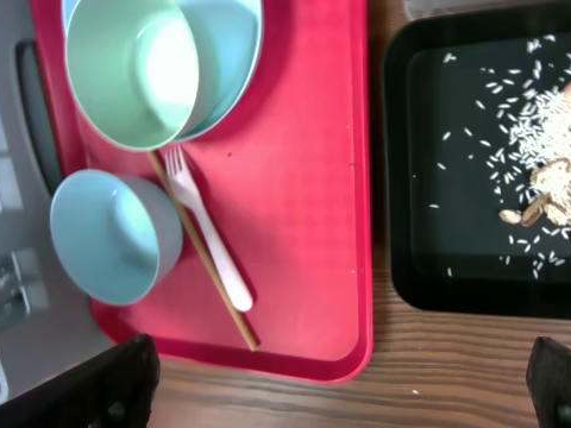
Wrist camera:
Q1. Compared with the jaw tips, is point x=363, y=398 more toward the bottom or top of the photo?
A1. bottom

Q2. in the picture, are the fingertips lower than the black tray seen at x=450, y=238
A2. yes

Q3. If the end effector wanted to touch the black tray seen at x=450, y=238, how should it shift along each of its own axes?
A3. 7.9 centimetres right; 6.5 centimetres down; 18.3 centimetres forward

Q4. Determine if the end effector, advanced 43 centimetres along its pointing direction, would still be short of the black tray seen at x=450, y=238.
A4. no

